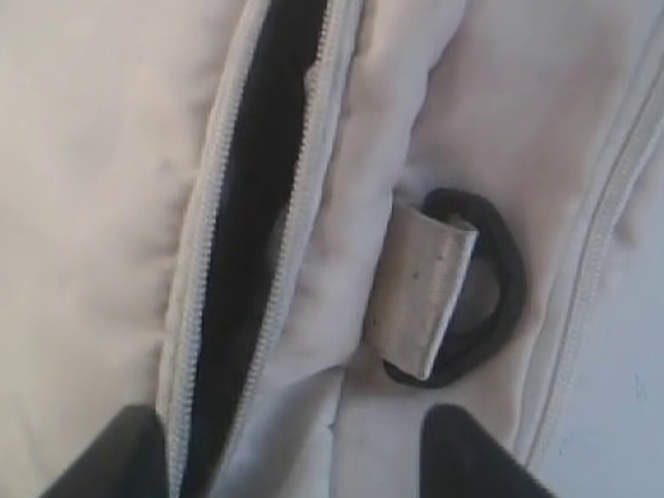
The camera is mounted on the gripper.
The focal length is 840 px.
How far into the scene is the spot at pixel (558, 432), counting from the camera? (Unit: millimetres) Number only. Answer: 335
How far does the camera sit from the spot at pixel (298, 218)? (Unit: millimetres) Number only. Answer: 174
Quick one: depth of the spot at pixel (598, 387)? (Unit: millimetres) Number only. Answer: 338
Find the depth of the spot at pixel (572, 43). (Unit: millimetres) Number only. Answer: 190
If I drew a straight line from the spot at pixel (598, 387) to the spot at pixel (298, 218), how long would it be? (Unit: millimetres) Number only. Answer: 207
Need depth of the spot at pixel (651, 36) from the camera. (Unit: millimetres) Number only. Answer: 188
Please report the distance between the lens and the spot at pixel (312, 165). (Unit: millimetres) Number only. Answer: 172
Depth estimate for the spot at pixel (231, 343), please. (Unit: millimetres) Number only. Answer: 184
